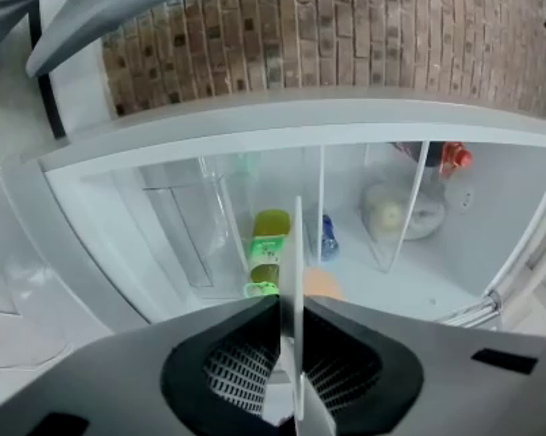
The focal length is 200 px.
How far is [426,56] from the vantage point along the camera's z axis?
48.6 cm

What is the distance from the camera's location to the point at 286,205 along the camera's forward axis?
70.4 centimetres

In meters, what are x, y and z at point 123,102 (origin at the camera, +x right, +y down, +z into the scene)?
(-0.565, -0.415, 0.606)

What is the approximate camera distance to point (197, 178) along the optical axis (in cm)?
32.1

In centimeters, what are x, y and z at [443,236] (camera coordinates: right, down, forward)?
(51.7, 6.7, 50.8)

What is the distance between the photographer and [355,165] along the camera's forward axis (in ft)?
2.056

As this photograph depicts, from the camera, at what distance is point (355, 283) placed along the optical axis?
1.690 feet

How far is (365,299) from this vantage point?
47.6 centimetres

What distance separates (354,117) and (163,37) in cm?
73.7

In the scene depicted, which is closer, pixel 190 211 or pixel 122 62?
pixel 190 211

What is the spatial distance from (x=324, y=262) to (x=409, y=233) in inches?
10.77

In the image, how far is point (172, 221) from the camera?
1.210ft

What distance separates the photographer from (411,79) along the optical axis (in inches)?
21.46

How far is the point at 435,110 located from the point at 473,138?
0.071 meters

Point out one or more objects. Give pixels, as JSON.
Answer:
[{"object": "egg", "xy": [321, 283]}, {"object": "plate", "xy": [294, 283]}]

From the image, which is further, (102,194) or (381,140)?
(102,194)

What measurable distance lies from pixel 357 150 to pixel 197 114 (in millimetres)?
566

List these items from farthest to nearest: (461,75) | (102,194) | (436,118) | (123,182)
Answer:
(461,75) > (123,182) > (102,194) > (436,118)
